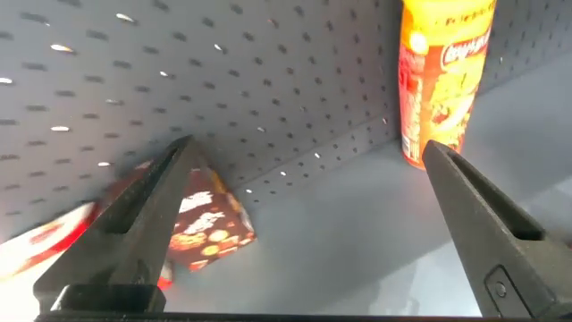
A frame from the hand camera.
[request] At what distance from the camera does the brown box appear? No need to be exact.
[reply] 30 cm
